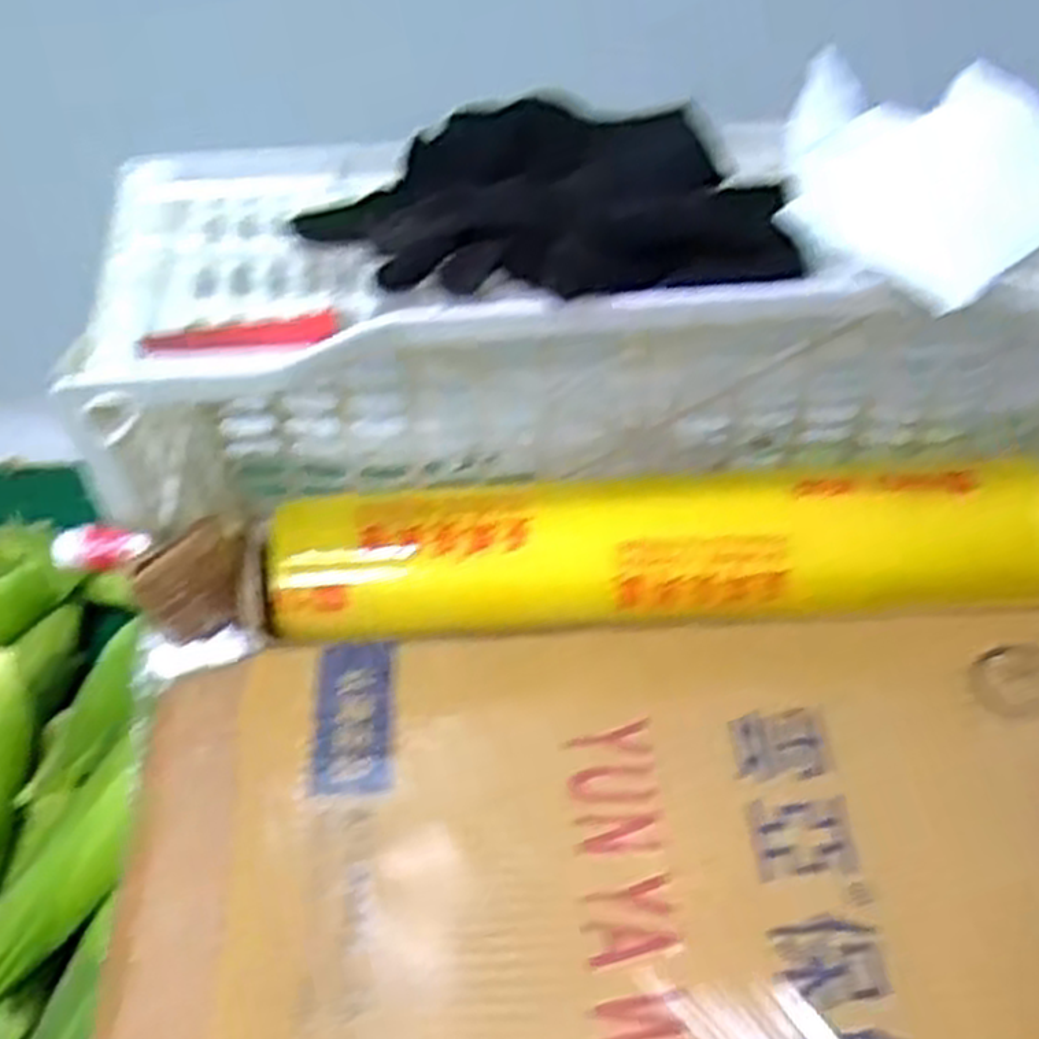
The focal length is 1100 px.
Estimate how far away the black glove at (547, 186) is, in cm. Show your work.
Opposite edges: (291, 228), (797, 244)
True size ≈ 22.2 cm
Size in pixels = √((797 - 291)² + (244 - 228)²) = 506 px
Depth = focal length × true size / size in pixels = 1100 × 22.2 / 506 = 48.3 cm
